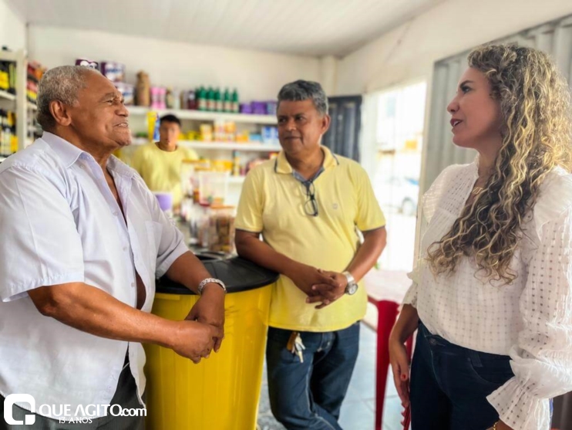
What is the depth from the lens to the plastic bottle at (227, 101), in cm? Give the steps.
Edge pixels: (227, 88), (227, 112)
Real size parallel to the image plane ≈ 26.2 cm
Apparent size = 112 − 88 = 24 px
Focal length ≈ 410 px
Distance = focal length × real size / apparent size = 410 × 26.2 / 24 = 447.6 cm
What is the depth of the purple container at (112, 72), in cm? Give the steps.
Edge pixels: (99, 69), (124, 69)
Real size parallel to the image plane ≈ 23.4 cm
Apparent size = 124 − 99 = 25 px
Distance = focal length × real size / apparent size = 410 × 23.4 / 25 = 383.8 cm
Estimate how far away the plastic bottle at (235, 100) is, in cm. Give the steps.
Edge pixels: (235, 88), (235, 112)
Real size parallel to the image plane ≈ 27.0 cm
Apparent size = 112 − 88 = 24 px
Distance = focal length × real size / apparent size = 410 × 27.0 / 24 = 461.2 cm
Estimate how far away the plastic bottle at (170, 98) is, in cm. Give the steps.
Edge pixels: (170, 87), (170, 108)
Real size parallel to the image plane ≈ 22.0 cm
Apparent size = 108 − 87 = 21 px
Distance = focal length × real size / apparent size = 410 × 22.0 / 21 = 429.5 cm
